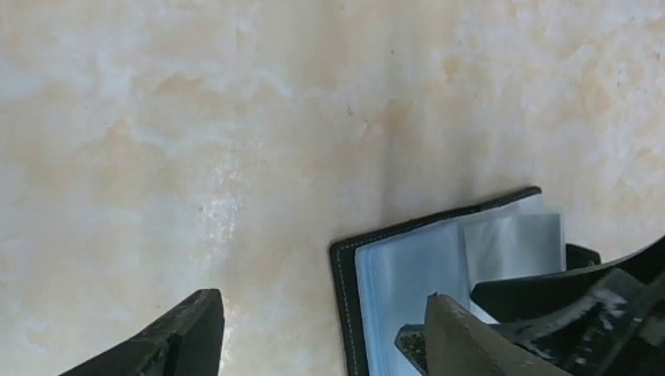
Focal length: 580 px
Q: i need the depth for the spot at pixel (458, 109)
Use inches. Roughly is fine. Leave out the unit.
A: 13
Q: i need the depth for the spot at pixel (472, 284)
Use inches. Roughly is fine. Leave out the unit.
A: 13
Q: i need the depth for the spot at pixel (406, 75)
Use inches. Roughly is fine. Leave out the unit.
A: 12
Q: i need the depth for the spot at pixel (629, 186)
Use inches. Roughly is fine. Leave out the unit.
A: 17
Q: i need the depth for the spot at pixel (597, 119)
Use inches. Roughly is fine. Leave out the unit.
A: 16
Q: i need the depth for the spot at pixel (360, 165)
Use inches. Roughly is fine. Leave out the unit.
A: 12
